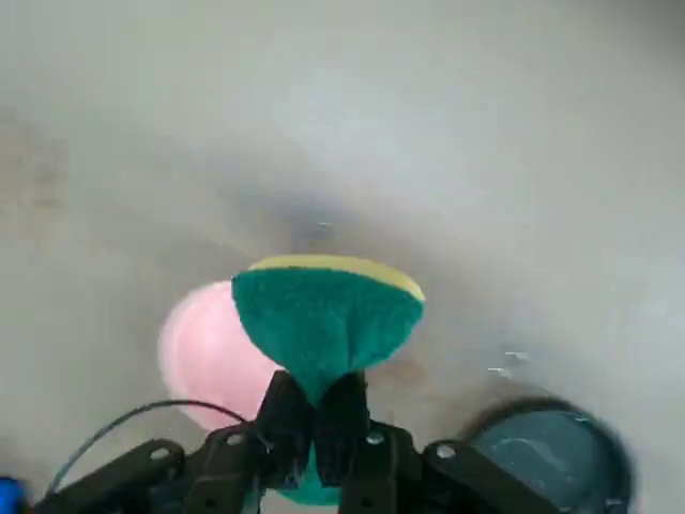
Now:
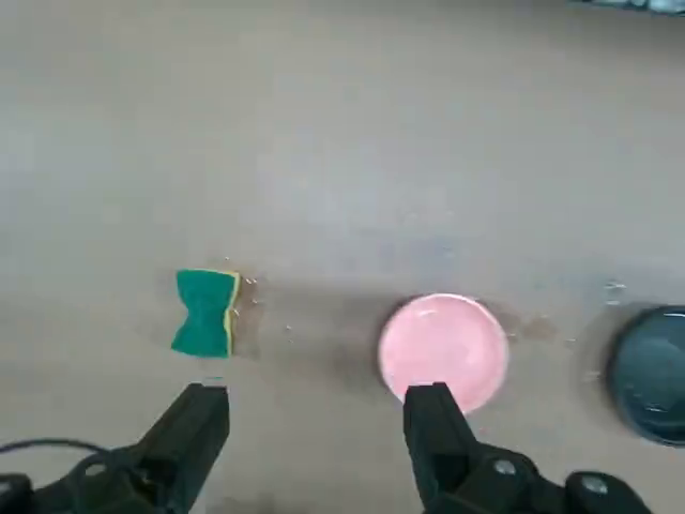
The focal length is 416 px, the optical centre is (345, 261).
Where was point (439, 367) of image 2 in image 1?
[258, 373]
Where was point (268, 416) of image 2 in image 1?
[37, 348]
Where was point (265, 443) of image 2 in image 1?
[26, 379]
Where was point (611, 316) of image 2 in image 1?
[498, 390]
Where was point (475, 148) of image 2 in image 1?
[416, 108]
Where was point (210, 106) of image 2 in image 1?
out of view
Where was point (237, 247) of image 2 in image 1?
[49, 119]
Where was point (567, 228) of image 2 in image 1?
[492, 264]
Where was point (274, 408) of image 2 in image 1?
[48, 342]
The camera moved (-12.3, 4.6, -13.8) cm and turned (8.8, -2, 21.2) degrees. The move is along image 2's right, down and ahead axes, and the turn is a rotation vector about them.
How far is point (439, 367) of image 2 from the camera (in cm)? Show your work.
Match in image 1: (258, 373)
Lens distortion: small
Corrected for the turn = (258, 373) rotated by (-8.8, 2, -21.2) degrees = (329, 466)
Shift in x = 329 - 439 = -110 px
Pixels from centre = 329 - 345 = -16 px
Depth = (focal length * move right - pixels from centre * move ahead) / shift = (416 * (-12.3) - (-16) * (-13.8)) / (-110) = (-5116.8 - 220.8) / (-110) = -5337.6 / (-110) = 48.5 cm
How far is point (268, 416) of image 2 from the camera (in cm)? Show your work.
Match in image 1: (37, 348)
Lens distortion: small
Corrected for the turn = (37, 348) rotated by (-8.8, 2, -21.2) degrees = (105, 523)
Shift in x = 105 - 268 = -163 px
Pixels from centre = 105 - 345 = -240 px
Depth = (focal length * move right - pixels from centre * move ahead) / shift = (416 * (-12.3) - (-240) * (-13.8)) / (-163) = (-5116.8 - 3312) / (-163) = -8428.8 / (-163) = 51.7 cm
